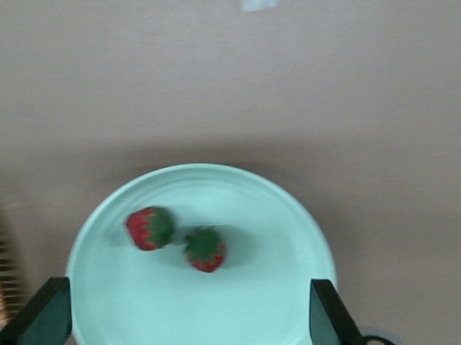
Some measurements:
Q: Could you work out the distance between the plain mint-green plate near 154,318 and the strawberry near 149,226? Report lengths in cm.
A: 9.0 centimetres
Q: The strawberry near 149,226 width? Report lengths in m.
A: 0.032 metres
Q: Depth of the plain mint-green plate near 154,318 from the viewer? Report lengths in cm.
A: 32.0 centimetres
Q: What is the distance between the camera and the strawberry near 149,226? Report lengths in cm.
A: 28.2 centimetres
